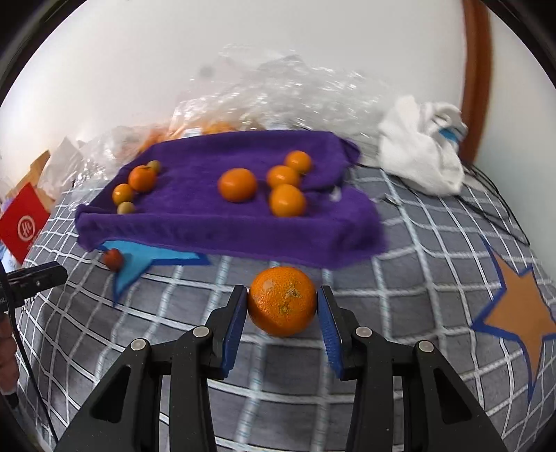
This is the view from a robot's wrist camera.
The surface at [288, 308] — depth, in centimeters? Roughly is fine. 11
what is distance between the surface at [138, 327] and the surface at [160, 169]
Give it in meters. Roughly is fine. 0.26
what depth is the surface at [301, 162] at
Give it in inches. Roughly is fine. 10
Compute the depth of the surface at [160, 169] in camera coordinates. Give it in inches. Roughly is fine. 12
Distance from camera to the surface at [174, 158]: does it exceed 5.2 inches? yes
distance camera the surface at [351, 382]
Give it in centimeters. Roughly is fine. 11
